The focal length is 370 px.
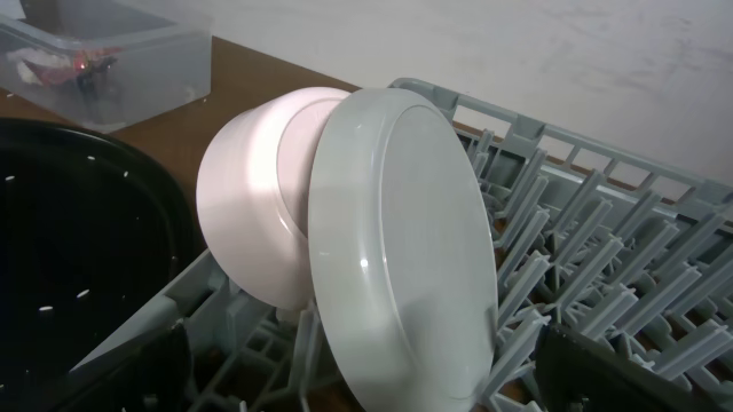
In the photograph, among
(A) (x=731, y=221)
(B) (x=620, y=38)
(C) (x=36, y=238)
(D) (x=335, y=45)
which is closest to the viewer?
(C) (x=36, y=238)

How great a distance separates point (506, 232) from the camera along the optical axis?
35.2cm

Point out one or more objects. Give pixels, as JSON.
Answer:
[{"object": "plate", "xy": [401, 230]}]

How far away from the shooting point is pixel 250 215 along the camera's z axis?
0.510 feet

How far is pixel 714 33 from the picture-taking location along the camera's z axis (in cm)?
43.9

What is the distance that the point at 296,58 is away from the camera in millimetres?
660

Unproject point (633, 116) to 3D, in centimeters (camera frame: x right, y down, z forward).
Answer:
(37.7, -12.5, 51.2)

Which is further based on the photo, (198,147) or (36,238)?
(198,147)

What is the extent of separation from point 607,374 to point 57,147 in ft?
1.493

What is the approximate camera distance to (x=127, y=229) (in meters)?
0.296

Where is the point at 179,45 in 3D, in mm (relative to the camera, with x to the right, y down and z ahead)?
(-204, -178, 410)

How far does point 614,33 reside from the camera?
18.65 inches

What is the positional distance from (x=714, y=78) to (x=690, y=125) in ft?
0.200

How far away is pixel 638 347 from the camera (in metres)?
0.290

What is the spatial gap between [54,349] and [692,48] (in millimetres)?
691

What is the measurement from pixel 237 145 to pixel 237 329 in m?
0.115

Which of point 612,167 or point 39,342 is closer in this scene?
point 39,342

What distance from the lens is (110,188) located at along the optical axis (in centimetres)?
32.9
